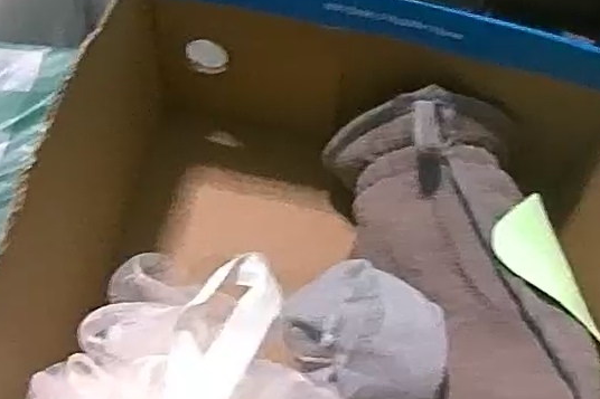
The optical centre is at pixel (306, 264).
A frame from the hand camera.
Tell me the x, y and z of the long grey-brown mitt as seen from the camera, in m, with x forward, y right, z up. Answer: (0.253, 0.069, -0.019)
Determine the 3D coordinates of the rolled grey sock in the camera frame, defined as x forward, y right, z up, and express them in m. Answer: (0.233, 0.020, -0.023)
